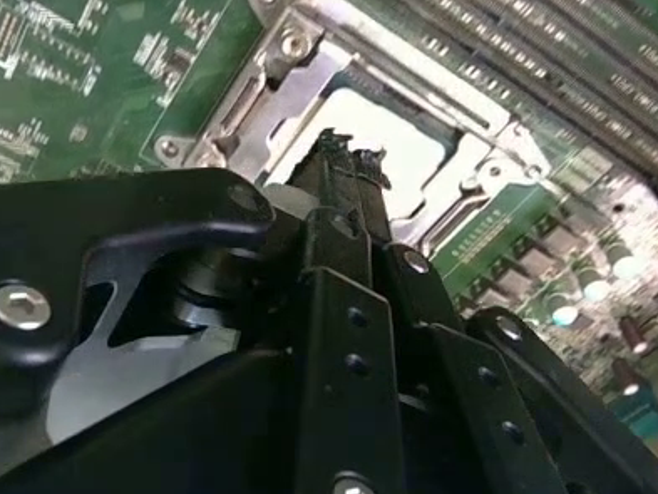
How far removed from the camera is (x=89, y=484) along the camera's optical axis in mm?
60

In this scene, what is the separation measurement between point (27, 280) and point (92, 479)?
24 millimetres

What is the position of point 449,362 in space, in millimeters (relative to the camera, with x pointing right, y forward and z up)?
(17, 95, -16)

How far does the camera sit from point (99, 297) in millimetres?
91

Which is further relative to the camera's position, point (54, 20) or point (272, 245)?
point (54, 20)

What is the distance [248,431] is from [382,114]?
0.406ft

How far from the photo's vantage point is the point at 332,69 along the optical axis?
174 mm

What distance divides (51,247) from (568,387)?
8.2 cm

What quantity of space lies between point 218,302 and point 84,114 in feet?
0.358

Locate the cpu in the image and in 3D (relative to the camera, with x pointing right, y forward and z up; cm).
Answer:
[411, 154], at (2.3, 19.0, 2.6)

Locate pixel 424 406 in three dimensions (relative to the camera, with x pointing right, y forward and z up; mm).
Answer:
(13, 95, -22)

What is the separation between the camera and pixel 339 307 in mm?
93

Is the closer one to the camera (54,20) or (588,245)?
(54,20)

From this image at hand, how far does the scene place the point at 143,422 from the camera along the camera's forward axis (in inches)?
2.71

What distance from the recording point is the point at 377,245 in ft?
0.438

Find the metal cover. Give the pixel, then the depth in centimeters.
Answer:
[295,69], 17.5 centimeters

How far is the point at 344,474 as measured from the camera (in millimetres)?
67

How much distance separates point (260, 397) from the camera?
0.080m

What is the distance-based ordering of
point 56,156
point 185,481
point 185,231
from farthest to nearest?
point 56,156, point 185,231, point 185,481
